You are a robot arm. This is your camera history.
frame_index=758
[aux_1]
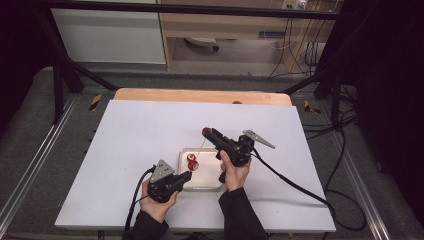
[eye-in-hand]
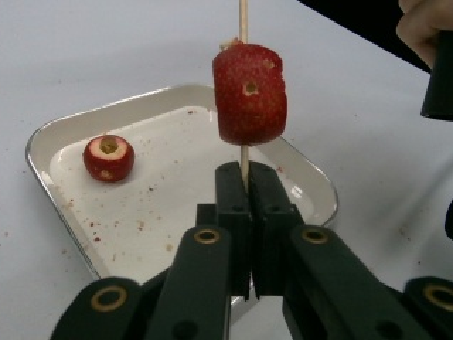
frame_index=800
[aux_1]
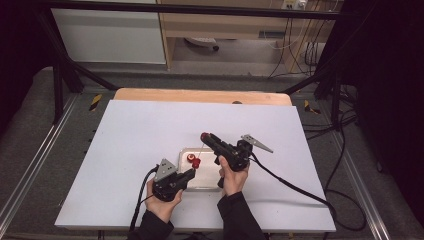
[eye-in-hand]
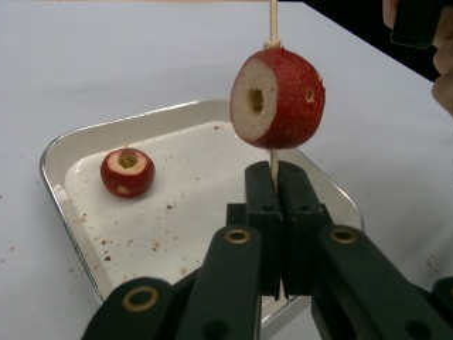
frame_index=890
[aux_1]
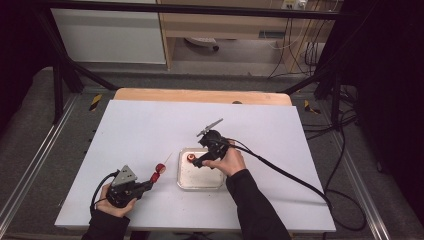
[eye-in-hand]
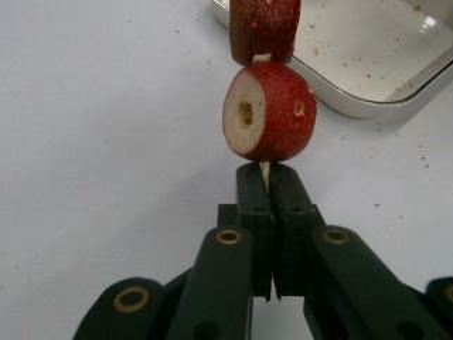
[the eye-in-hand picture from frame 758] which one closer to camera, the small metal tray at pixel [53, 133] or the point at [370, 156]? Closer: the small metal tray at pixel [53, 133]
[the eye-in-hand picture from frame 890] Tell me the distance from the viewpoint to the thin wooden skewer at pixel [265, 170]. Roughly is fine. I'd estimate 0.09 metres.
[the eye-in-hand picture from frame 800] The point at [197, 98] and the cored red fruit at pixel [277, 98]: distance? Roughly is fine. My estimate is 0.21 metres.
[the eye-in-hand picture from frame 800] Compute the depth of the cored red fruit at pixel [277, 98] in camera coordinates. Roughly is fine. 0.07 metres.
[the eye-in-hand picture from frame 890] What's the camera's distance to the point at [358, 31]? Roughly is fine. It's 0.21 metres away.
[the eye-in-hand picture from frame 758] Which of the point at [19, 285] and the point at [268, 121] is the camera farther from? the point at [19, 285]
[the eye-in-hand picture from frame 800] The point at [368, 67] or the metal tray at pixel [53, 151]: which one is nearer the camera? The metal tray at pixel [53, 151].
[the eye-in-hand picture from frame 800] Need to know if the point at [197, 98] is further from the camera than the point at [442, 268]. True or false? True
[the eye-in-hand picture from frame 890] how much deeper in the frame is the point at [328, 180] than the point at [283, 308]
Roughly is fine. 0.03 metres.
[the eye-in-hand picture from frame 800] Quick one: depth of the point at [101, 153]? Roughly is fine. Roughly 0.20 metres.
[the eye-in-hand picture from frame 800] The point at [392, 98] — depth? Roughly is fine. The depth is 0.35 metres.
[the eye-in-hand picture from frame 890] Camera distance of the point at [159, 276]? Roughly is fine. About 0.12 metres from the camera.
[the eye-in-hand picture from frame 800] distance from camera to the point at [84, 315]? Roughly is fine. 0.14 metres or so.
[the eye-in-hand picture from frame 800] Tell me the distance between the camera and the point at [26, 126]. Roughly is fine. About 0.21 metres.
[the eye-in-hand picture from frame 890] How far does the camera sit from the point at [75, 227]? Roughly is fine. I'd estimate 0.12 metres.
